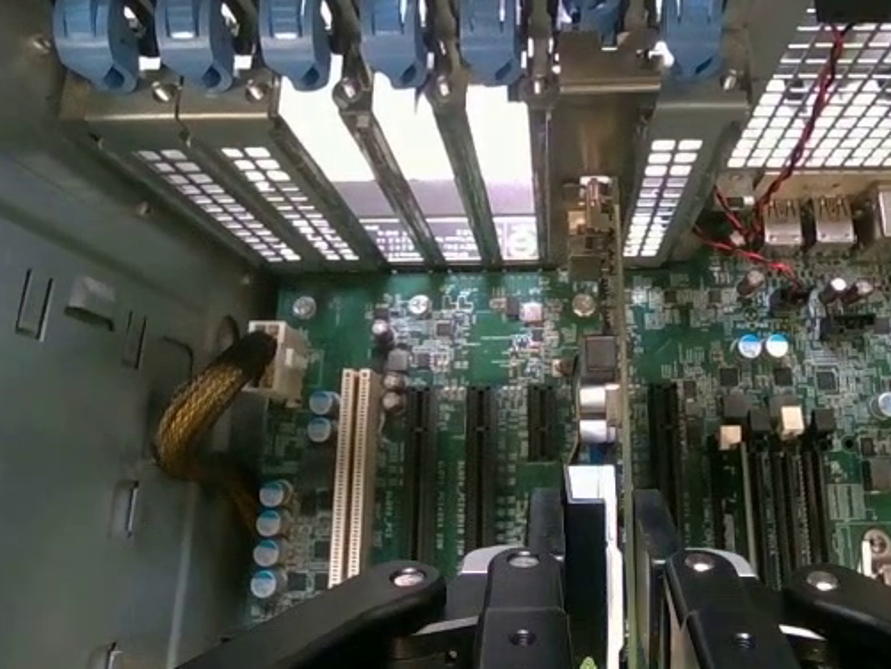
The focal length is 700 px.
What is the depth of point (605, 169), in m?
0.178
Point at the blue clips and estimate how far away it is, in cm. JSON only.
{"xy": [392, 27], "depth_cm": 13.6}
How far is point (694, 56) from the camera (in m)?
0.141
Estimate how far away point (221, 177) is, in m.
0.175
